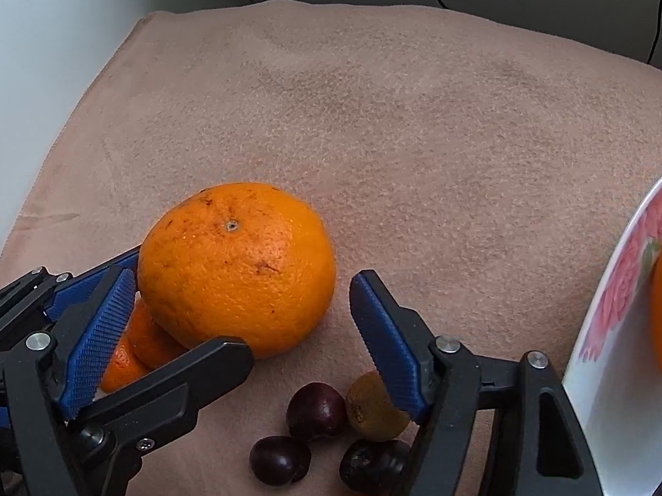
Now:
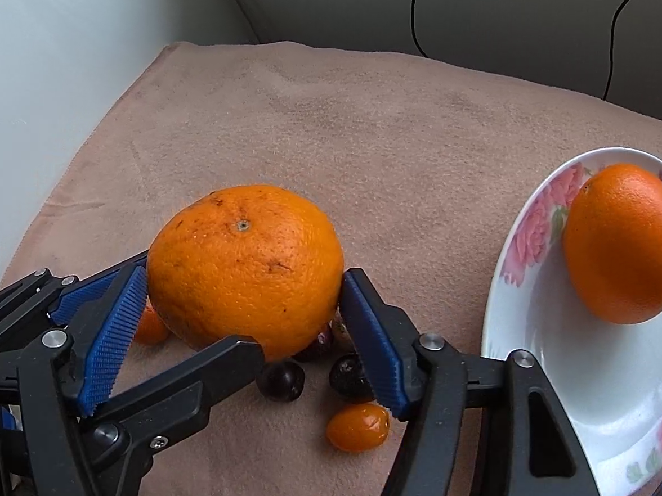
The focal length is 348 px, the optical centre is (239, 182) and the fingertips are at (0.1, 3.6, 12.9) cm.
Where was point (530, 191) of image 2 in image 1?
[609, 206]
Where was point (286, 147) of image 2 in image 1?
[283, 140]
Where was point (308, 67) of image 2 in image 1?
[307, 29]
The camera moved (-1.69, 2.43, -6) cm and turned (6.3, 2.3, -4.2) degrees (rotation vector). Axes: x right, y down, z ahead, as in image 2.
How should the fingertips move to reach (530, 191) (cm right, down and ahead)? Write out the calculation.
In image 1: (609, 206)
Lens distortion: too large to triangulate
Depth ~ 14.4 cm
Right of the camera ~ 16.4 cm
Down from the camera ~ 0.5 cm
Offset = (right, down, depth) - fingertips = (16.4, 0.5, 14.4) - (0.1, 3.6, 12.9) = (16.3, -3.1, 1.5) cm
Would closing now pinch that exact spot? no
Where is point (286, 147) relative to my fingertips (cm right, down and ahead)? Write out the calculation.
In image 1: (283, 140)
Lens distortion: small
Corrected for the turn = (283, 140) rotated by (-6.3, -2.3, 4.2) degrees = (270, 181)
Disparity in y = 181 - 147 = 34 px
Pixels from centre = 181 - 182 = -1 px
Depth = (focal length * move down - pixels from centre * move ahead) / disparity = (348 * 2.43 - (-1) * (-6)) / 34 = (845.64 - 6) / 34 = 839.64 / 34 = 24.7 cm
Right of the camera = (x - centre x) * depth / focal length = (286 - 239) * 24.7 / 348 = 3.3 cm
Down from the camera = (y - centre y) * depth / focal length = (147 - 182) * 24.7 / 348 = -2.5 cm
Offset = (right, down, depth) - fingertips = (3.3, -2.5, 24.7) - (0.1, 3.6, 12.9) = (3.2, -6.1, 11.8) cm
Would closing now pinch that exact spot? no
